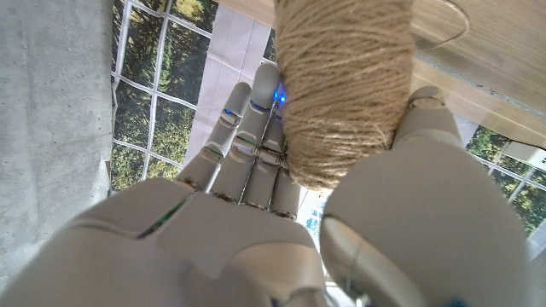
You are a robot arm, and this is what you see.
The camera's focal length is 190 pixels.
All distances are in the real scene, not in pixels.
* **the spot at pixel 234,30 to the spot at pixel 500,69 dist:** 55.5 cm
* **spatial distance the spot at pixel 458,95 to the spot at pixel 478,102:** 3.8 cm
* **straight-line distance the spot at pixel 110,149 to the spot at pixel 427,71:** 94.9 cm
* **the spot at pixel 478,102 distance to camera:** 40.8 cm
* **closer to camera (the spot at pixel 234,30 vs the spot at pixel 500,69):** the spot at pixel 500,69
